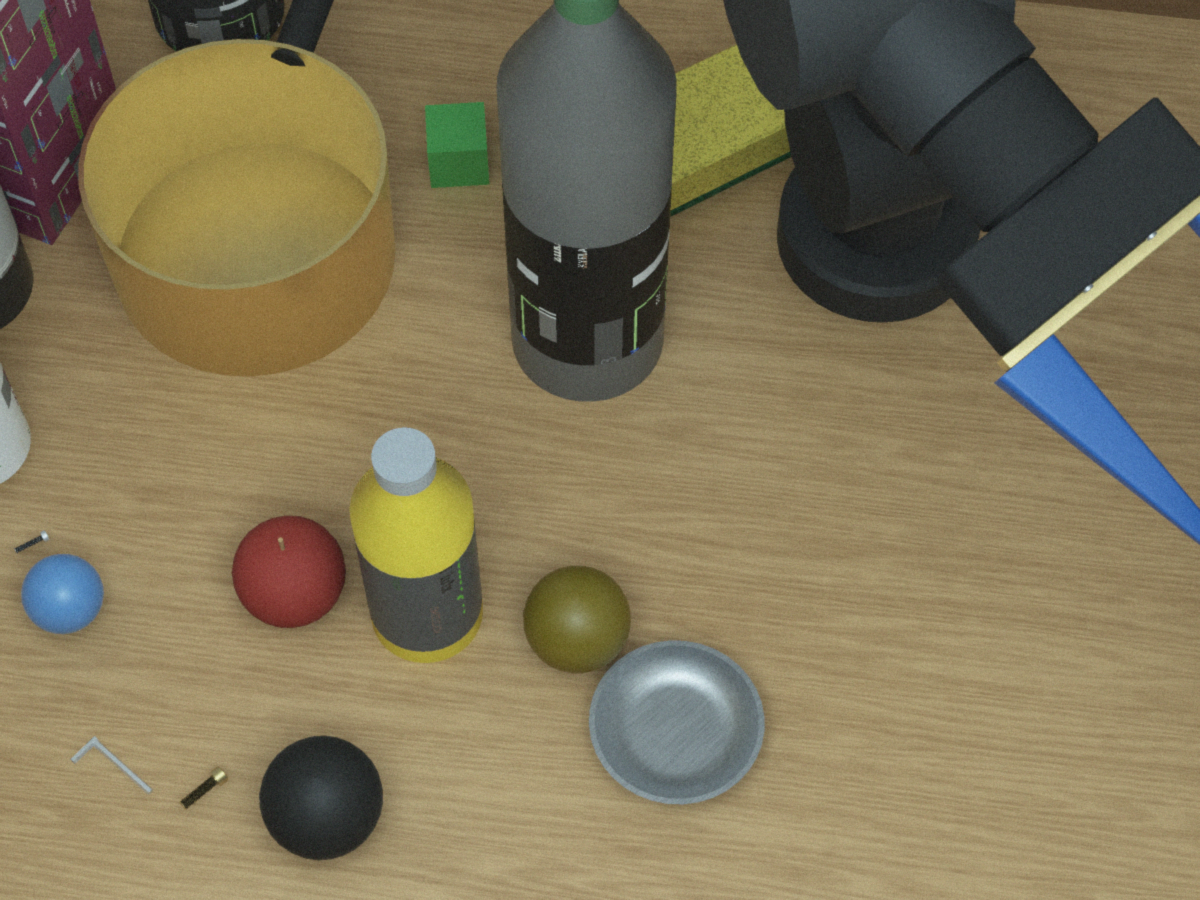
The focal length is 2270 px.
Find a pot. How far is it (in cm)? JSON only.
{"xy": [243, 201], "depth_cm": 134.8}
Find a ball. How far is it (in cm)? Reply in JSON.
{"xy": [62, 593], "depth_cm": 118.3}
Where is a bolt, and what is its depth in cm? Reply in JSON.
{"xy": [205, 787], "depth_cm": 116.7}
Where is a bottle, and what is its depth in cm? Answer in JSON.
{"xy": [417, 549], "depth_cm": 109.8}
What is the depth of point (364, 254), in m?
1.26
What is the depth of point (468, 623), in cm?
119.2
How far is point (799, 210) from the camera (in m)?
1.31
